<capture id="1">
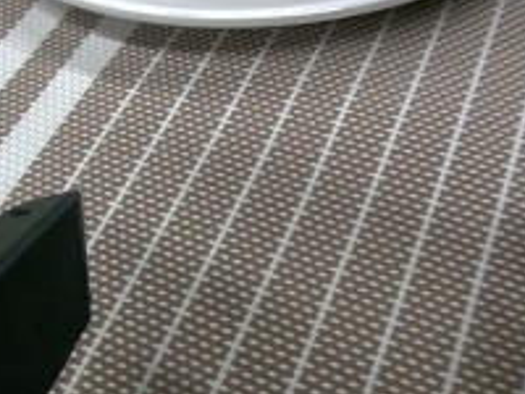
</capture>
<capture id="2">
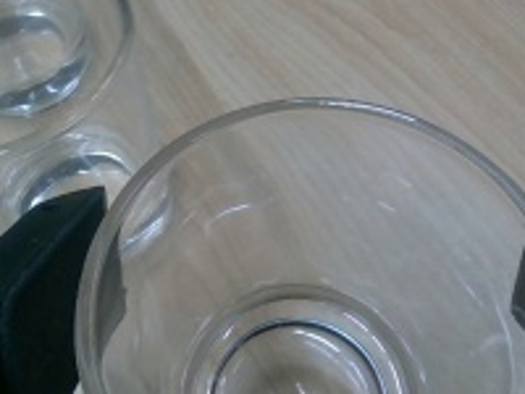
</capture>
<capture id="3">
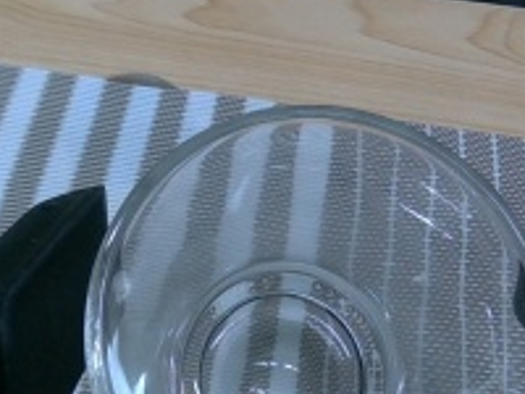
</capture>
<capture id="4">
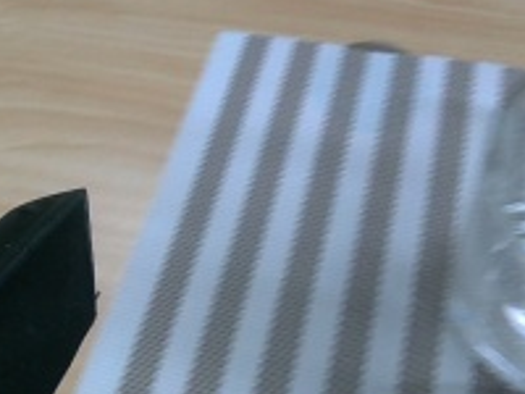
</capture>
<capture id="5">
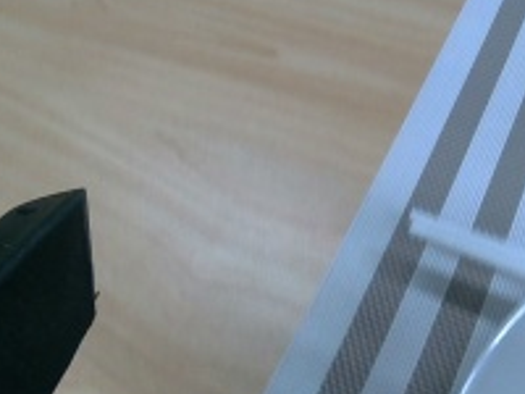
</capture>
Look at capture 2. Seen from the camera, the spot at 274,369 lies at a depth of 0.159 meters.
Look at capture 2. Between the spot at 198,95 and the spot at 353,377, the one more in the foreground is the spot at 353,377.
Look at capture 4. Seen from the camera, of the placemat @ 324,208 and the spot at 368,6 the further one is the spot at 368,6.
